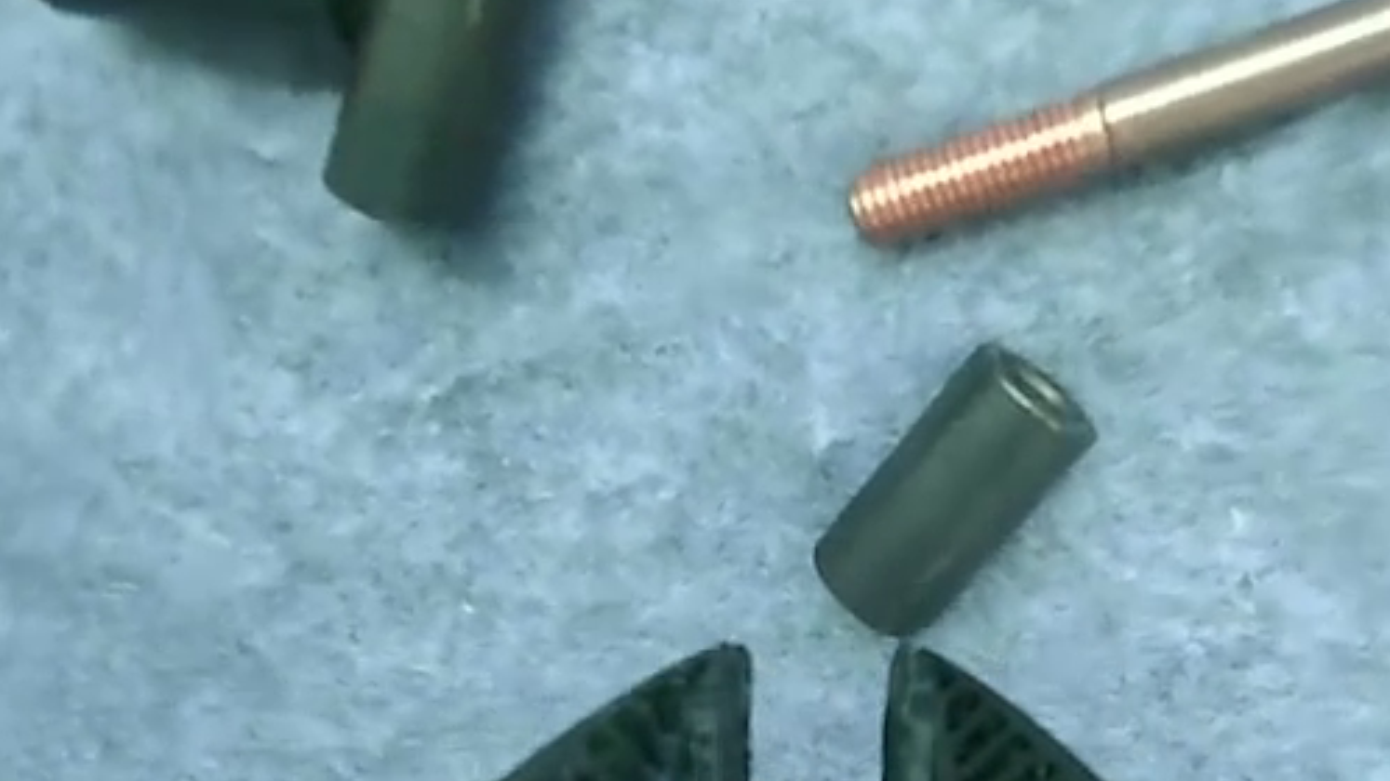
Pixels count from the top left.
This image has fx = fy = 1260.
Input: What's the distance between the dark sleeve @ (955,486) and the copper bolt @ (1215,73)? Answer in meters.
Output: 0.05 m
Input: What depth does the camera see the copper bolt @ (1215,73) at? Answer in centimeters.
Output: 13 cm
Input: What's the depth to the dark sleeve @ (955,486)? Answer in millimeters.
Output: 146 mm
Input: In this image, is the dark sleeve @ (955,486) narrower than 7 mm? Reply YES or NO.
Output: NO
